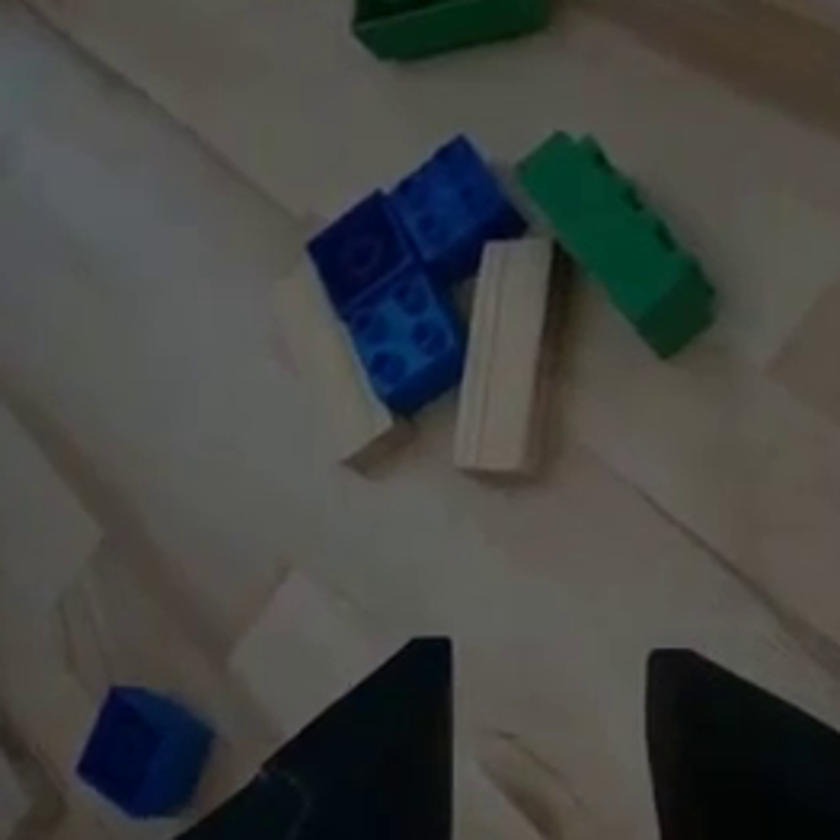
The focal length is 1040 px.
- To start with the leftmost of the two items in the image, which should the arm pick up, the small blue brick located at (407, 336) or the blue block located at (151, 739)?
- the blue block
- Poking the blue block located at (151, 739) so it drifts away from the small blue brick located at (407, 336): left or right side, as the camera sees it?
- right
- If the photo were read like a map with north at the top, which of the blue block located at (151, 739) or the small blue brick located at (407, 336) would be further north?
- the small blue brick
